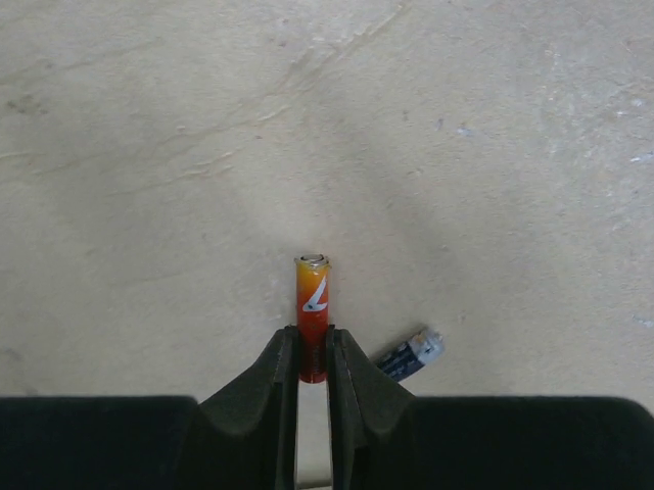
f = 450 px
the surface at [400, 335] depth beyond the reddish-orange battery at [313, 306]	0.02 m
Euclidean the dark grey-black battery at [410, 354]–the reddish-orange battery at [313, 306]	0.04 m
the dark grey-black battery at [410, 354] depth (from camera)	0.15 m
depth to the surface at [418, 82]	0.14 m
